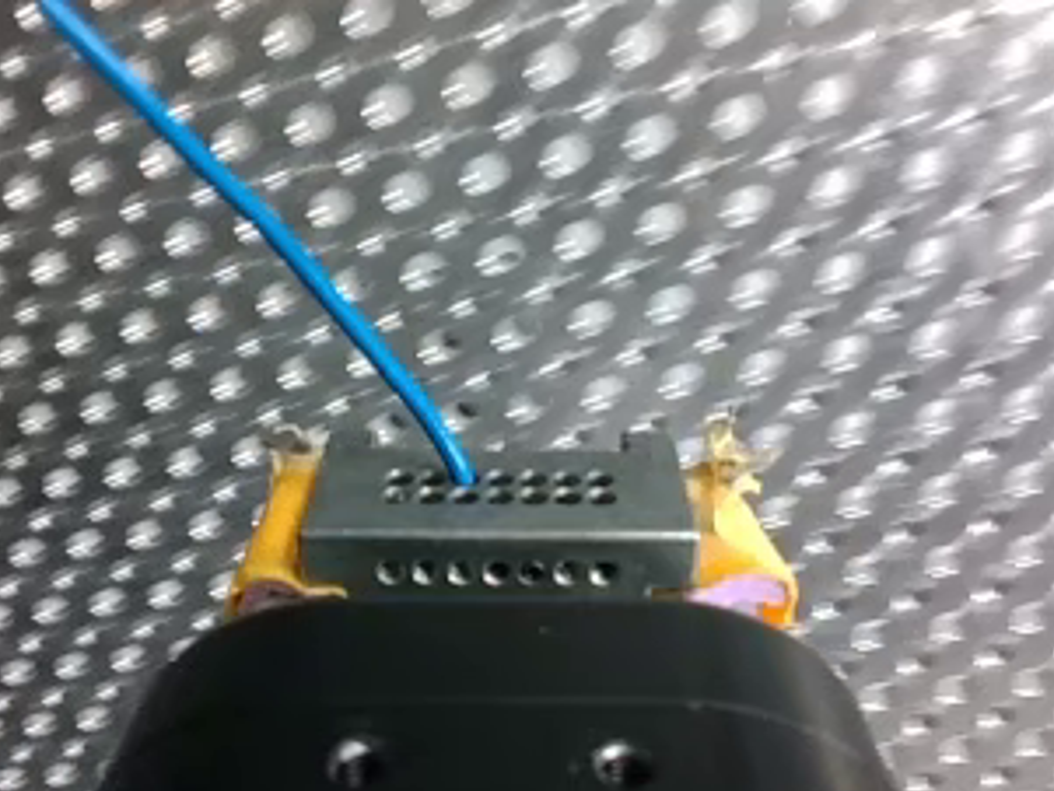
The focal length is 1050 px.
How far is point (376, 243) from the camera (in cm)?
26.9
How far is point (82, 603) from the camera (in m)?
0.327
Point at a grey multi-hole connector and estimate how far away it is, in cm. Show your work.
Position in the image: (572, 519)
Edges: (309, 516), (691, 516)
Apparent span = 691 - 309 = 382 px
True span: about 4.2 cm
Distance = focal length * true span / apparent span = 1050 * 4.2 / 382 = 11.5 cm
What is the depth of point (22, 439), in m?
0.308
